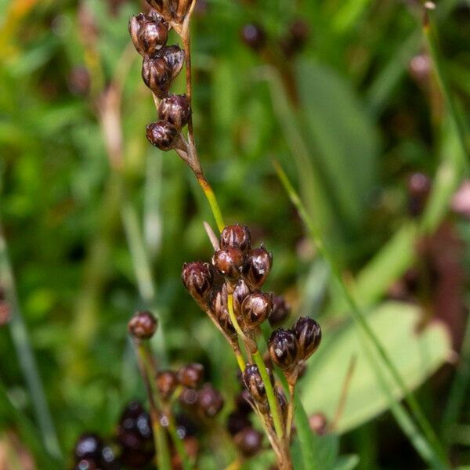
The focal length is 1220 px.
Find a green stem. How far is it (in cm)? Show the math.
Position in the image: (360, 316)
Endpoints: (273, 164), (445, 460)
Size in pixels = √((445 - 273)² + (460 - 164)²) = 342 px
Real size ≈ 3.5 cm
Depth = focal length × real size / size in pixels = 1220 × 3.5 / 342 = 12.5 cm
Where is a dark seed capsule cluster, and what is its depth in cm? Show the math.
Position in the image: (161, 71)
Endpoints: (152, 2), (171, 148)
Size in pixels = √((171 - 152)² + (148 - 2)²) = 147 px
Real size ≈ 1.1 cm
Depth = focal length × real size / size in pixels = 1220 × 1.1 / 147 = 9.1 cm
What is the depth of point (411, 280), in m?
0.18
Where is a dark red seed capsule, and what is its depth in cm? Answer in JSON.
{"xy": [257, 267], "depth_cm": 9.3}
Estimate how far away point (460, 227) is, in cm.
18.0
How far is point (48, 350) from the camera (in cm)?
18.5
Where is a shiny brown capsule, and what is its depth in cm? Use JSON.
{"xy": [256, 385], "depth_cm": 9.5}
